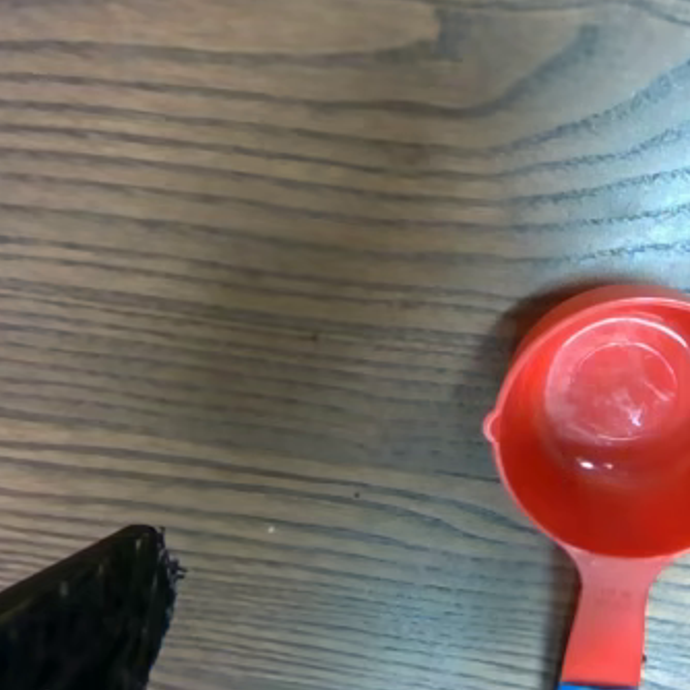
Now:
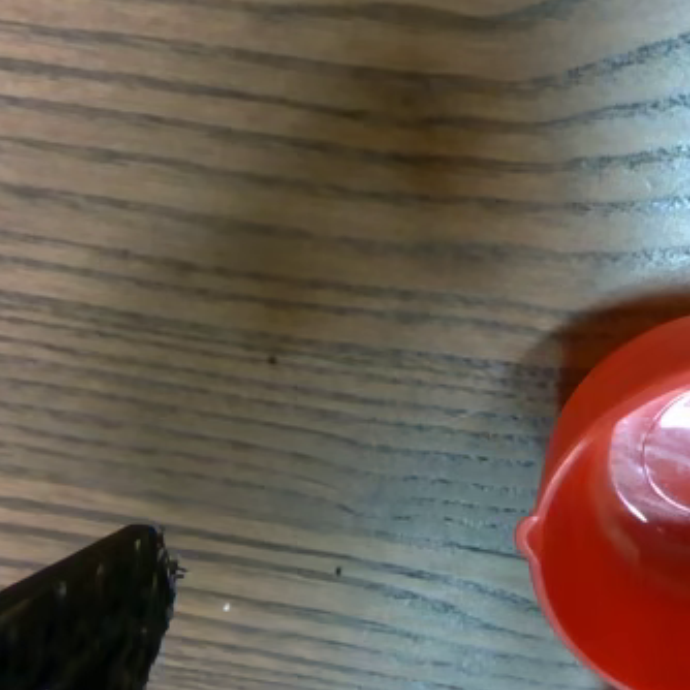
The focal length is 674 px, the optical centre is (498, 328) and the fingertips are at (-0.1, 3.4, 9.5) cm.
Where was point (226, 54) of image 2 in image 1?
[294, 133]
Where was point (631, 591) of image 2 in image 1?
[566, 488]
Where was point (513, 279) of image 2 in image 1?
[479, 277]
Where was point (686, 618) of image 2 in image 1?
[606, 509]
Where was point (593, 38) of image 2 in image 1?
[527, 122]
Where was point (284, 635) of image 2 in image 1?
[314, 550]
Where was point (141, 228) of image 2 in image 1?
[228, 247]
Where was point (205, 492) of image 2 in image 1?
[260, 438]
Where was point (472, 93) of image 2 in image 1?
[451, 156]
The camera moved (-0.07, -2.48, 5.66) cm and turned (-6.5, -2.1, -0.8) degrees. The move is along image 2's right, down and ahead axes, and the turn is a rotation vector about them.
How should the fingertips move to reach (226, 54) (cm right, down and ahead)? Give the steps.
Same point in image 1: (294, 133)
Lens distortion: small
Without the rotation = (294, 133) rotated by (6.5, 2.1, 0.8) degrees = (316, 47)
Disparity in x = 316 - 226 = 90 px
Pixels from centre = 316 - 498 = -182 px
Depth = (focal length * move right - pixels from centre * move ahead) / disparity = (674 * (-0.07) - (-182) * 5.66) / 90 = (-47.18 - (-1030.12)) / 90 = 982.94 / 90 = 10.9 cm
Right of the camera = (x - centre x) * depth / focal length = (226 - 498) * 10.9 / 674 = -4.4 cm
Down from the camera = (y - centre y) * depth / focal length = (54 - 328) * 10.9 / 674 = -4.4 cm
Offset = (right, down, depth) - fingertips = (-4.4, -4.4, 10.9) - (-0.1, 3.4, 9.5) = (-4.3, -7.8, 1.4) cm
Between the fingers? no
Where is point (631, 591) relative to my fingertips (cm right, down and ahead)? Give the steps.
Same point in image 1: (566, 488)
Lens distortion: small
Without the rotation = (566, 488) rotated by (6.5, 2.1, 0.8) degrees = (588, 411)
Disparity in y = 411 - 591 = -180 px
Pixels from centre = 411 - 328 = 83 px
Depth = (focal length * move down - pixels from centre * move ahead) / disparity = (674 * (-2.48) - 83 * 5.66) / (-180) = (-1671.52 - 469.78) / (-180) = -2141.3 / (-180) = 11.9 cm
Right of the camera = (x - centre x) * depth / focal length = (631 - 498) * 11.9 / 674 = 2.3 cm
Down from the camera = (y - centre y) * depth / focal length = (591 - 328) * 11.9 / 674 = 4.6 cm
Offset = (right, down, depth) - fingertips = (2.3, 4.6, 11.9) - (-0.1, 3.4, 9.5) = (2.4, 1.2, 2.4) cm
Between the fingers? no
